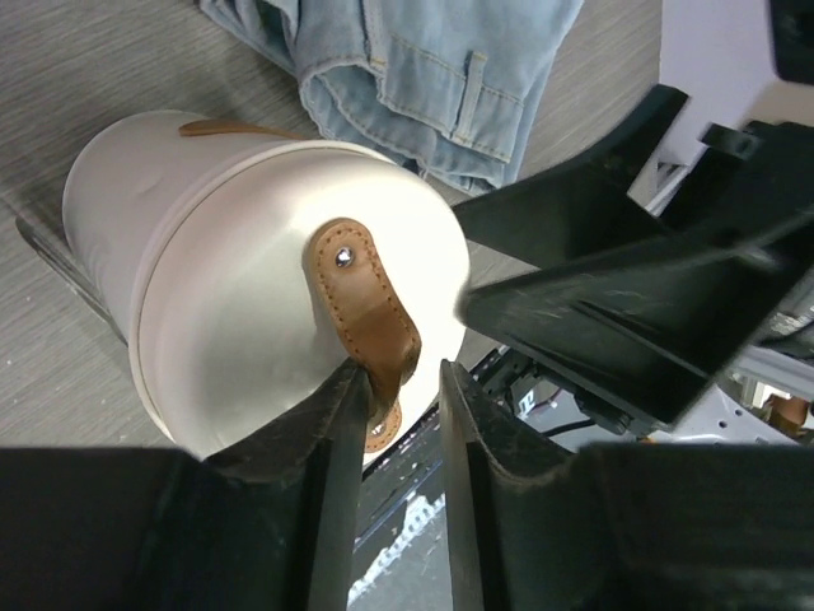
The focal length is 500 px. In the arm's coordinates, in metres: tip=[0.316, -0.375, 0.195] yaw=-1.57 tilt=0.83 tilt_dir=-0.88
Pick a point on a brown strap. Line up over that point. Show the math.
Brown strap: at (377, 331)
Going straight down, the gripper lands at: (400, 364)
Offset right in the image ≈ -0.012 m
Offset up in the image ≈ 0.016 m
Image right, in the arm's axes = (cos(yaw), sin(yaw)) = (cos(-1.57), sin(-1.57)) = (0.001, -1.000)
Image up, in the arm's axes = (-sin(yaw), cos(yaw)) = (1.000, 0.001)
Move = offset right × image right + offset up × image up = -0.012 × (0.001, -1.000) + 0.016 × (1.000, 0.001) = (0.016, 0.012) m
Target = tip + move = (0.316, -0.375) + (0.016, 0.012) = (0.332, -0.363) m
Length of the move = √(0.016² + 0.012²) = 0.02000 m
Lined up before moving (within 0.02 m)? 0.02000 ≥ 0.02, so no
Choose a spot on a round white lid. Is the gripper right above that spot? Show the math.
Round white lid: at (235, 343)
Going straight down, the gripper lands at: (400, 364)
Offset right in the image ≈ -0.044 m
Offset up in the image ≈ 0.017 m
Image right, in the arm's axes = (cos(yaw), sin(yaw)) = (cos(-1.57), sin(-1.57)) = (0.001, -1.000)
Image up, in the arm's axes = (-sin(yaw), cos(yaw)) = (1.000, 0.001)
Move = offset right × image right + offset up × image up = -0.044 × (0.001, -1.000) + 0.017 × (1.000, 0.001) = (0.017, 0.044) m
Target = tip + move = (0.316, -0.375) + (0.017, 0.044) = (0.333, -0.331) m
Length of the move = √(0.017² + 0.044²) = 0.047 m
Lined up (within 0.02 m)? 0.047 ≥ 0.02, so no
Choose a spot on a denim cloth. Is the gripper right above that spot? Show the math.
Denim cloth: at (434, 83)
Going straight down, the gripper lands at: (400, 364)
Offset right in the image ≈ 0.146 m
Offset up in the image ≈ 0.084 m
Image right, in the arm's axes = (cos(yaw), sin(yaw)) = (cos(-1.57), sin(-1.57)) = (0.001, -1.000)
Image up, in the arm's axes = (-sin(yaw), cos(yaw)) = (1.000, 0.001)
Move = offset right × image right + offset up × image up = 0.146 × (0.001, -1.000) + 0.084 × (1.000, 0.001) = (0.084, -0.146) m
Target = tip + move = (0.316, -0.375) + (0.084, -0.146) = (0.400, -0.521) m
Length of the move = √(0.084² + (-0.146)²) = 0.168 m
Lined up (within 0.02 m)? 0.168 ≥ 0.02, so no
